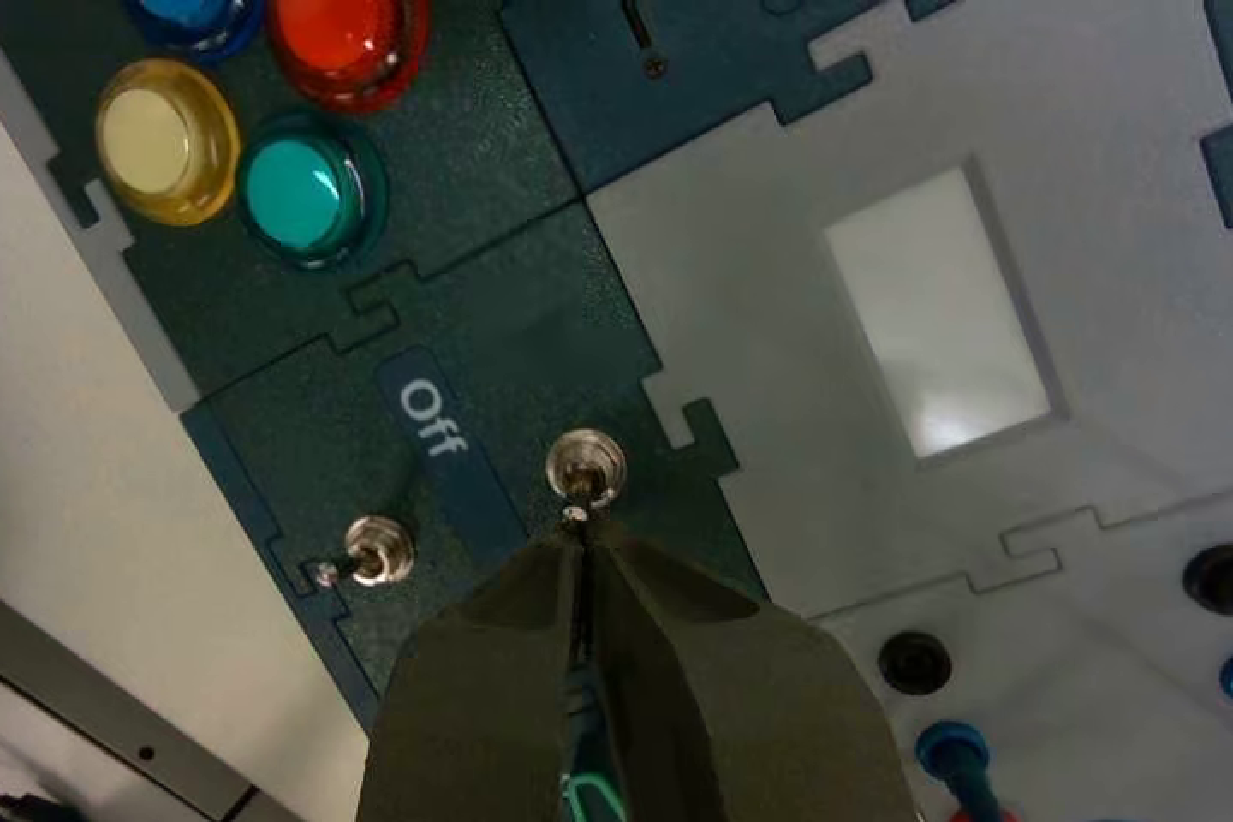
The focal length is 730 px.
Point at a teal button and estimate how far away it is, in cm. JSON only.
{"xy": [303, 190], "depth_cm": 14.3}
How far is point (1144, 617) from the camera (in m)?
0.139
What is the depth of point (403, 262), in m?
0.151
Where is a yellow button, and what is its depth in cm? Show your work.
Position in the image: (166, 141)
Edge pixels: (167, 59), (167, 225)
Apparent size = 225 - 59 = 166 px
Real size ≈ 3.3 cm
Depth = focal length · real size / apparent size = 730 · 3.3 / 166 = 14.5 cm
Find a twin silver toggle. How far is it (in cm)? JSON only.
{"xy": [374, 552], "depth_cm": 16.7}
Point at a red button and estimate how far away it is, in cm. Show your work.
Position in the image: (346, 36)
Edge pixels: (278, 57), (422, 57)
Apparent size = 422 - 278 = 144 px
Real size ≈ 2.7 cm
Depth = focal length · real size / apparent size = 730 · 2.7 / 144 = 13.7 cm
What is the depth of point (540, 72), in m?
0.136
